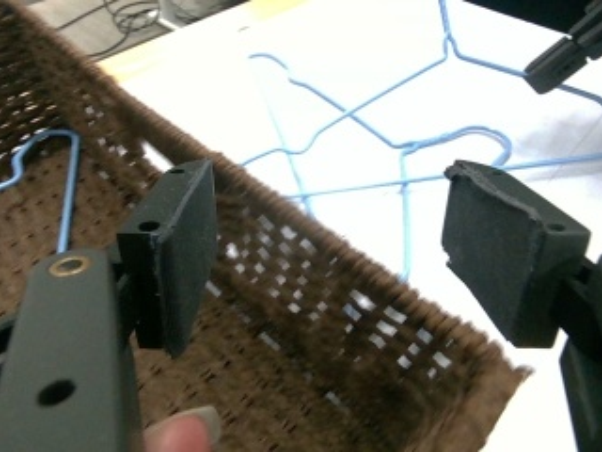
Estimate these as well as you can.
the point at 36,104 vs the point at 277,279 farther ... the point at 36,104
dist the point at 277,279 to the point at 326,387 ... 7.5 cm
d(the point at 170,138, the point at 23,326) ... 16.1 cm
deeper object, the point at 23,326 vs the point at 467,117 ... the point at 467,117
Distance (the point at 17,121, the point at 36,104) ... 2.0 cm
